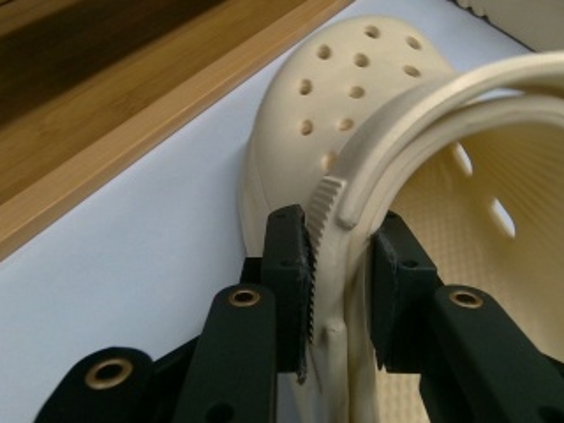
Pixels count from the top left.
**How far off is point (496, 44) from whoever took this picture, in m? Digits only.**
0.275

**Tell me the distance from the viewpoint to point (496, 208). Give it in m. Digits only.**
0.161

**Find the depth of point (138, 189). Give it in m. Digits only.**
0.204

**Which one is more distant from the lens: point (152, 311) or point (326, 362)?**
point (152, 311)

